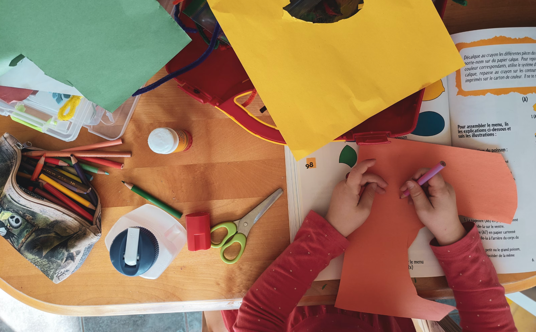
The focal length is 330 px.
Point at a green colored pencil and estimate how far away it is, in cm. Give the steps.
Position in the image: (154, 200)
Opposite edges: (121, 181), (180, 216)
Size in the image = sqrt((180 - 121)^2 + (216 - 181)^2) = 69 px
Physical size: about 9.7 cm
Distance from the camera = focal length * physical size / size in the image = 330 * 9.7 / 69 = 46.4 cm
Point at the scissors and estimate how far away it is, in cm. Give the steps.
Position in the image: (242, 227)
Opposite edges: (220, 256), (280, 188)
Size in the image = sqrt((280 - 220)^2 + (256 - 188)^2) = 91 px
Physical size: about 12.7 cm
Distance from the camera = focal length * physical size / size in the image = 330 * 12.7 / 91 = 46.1 cm
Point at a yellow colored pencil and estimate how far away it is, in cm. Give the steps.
Position in the image: (67, 192)
Opposite edges: (39, 175), (94, 208)
Size in the image = sqrt((94 - 39)^2 + (208 - 175)^2) = 64 px
Physical size: about 8.9 cm
Distance from the camera = focal length * physical size / size in the image = 330 * 8.9 / 64 = 45.9 cm
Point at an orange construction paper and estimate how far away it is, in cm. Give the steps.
Position in the image: (402, 224)
Opposite edges: (348, 308), (473, 150)
Size in the image = sqrt((473 - 348)^2 + (308 - 150)^2) = 201 px
Physical size: about 27.6 cm
Distance from the camera = focal length * physical size / size in the image = 330 * 27.6 / 201 = 45.3 cm
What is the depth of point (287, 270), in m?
0.451
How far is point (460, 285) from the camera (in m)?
0.440
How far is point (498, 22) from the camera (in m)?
0.462
